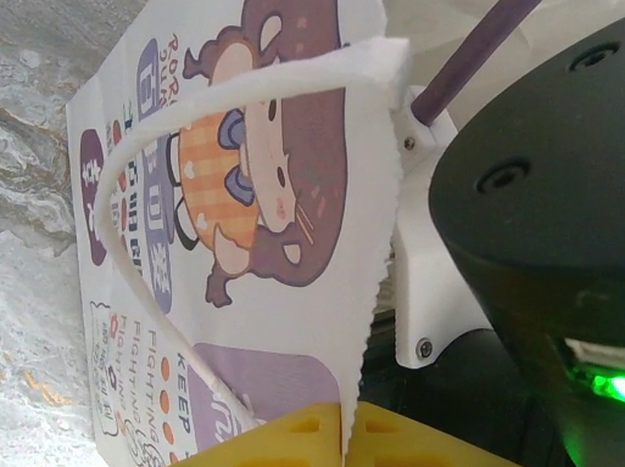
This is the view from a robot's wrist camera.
How far is the paper bag at 241,201 to point 40,212? Tell me briefly.
Answer: Measured in 3D, the distance from the paper bag at 241,201 to point 40,212 is 0.22m.
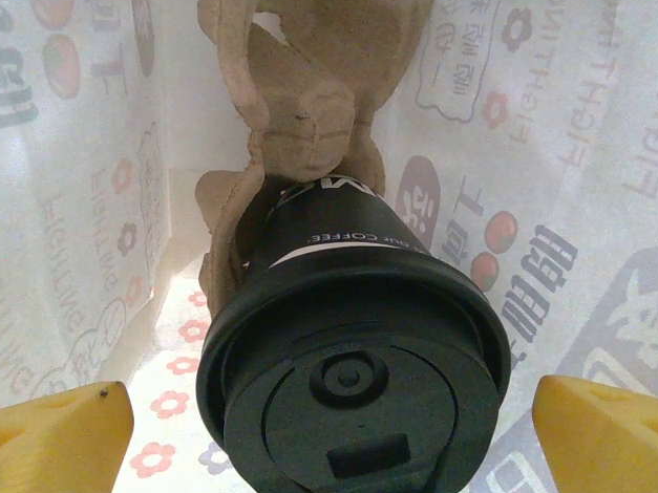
How far is point 16,448 to point 625,448? Tell me briefly.
Answer: Measured in 3D, the distance from point 16,448 to point 625,448 is 0.10m.
